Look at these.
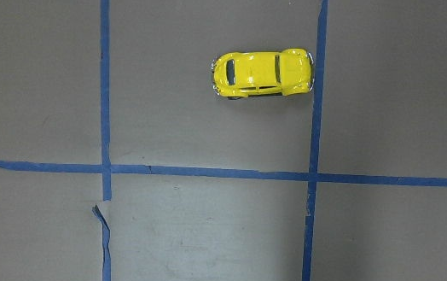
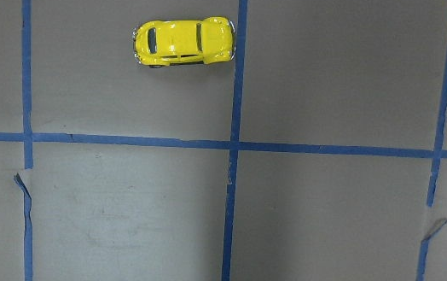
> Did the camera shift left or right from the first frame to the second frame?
right
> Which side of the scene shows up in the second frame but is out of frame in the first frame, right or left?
right
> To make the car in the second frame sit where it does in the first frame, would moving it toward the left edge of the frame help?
no
